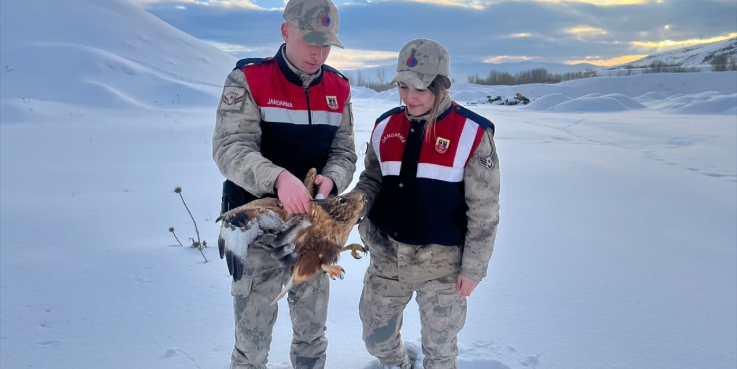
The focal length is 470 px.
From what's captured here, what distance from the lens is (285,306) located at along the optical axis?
2916mm

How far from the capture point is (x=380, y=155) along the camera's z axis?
7.47 feet

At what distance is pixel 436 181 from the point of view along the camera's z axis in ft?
6.91

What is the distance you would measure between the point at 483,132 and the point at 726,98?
17733 millimetres

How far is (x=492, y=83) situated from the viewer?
39344 millimetres

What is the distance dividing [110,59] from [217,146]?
1727 cm

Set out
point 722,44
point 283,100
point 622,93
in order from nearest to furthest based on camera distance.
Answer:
point 283,100, point 622,93, point 722,44

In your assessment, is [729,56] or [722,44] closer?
[729,56]

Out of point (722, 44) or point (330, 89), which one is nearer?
point (330, 89)

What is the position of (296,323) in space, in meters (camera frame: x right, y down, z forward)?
(-0.35, 0.68, 2.29)

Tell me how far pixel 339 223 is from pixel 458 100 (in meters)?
27.7

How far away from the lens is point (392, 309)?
2.33 metres

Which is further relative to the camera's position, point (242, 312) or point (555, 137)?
point (555, 137)

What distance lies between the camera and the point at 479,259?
2082mm

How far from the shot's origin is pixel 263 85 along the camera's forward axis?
2.03m

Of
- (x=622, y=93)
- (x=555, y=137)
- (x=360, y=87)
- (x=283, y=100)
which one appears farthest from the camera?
(x=360, y=87)

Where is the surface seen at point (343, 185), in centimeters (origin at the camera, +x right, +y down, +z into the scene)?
(-11, 0, 206)

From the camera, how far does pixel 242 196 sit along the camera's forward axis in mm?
2121

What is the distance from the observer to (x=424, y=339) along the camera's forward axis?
7.38ft

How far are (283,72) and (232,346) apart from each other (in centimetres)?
144

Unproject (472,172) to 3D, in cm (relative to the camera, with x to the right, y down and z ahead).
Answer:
(46, -6, 208)

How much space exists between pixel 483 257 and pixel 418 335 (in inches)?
32.2

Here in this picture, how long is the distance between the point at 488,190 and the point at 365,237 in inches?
27.5
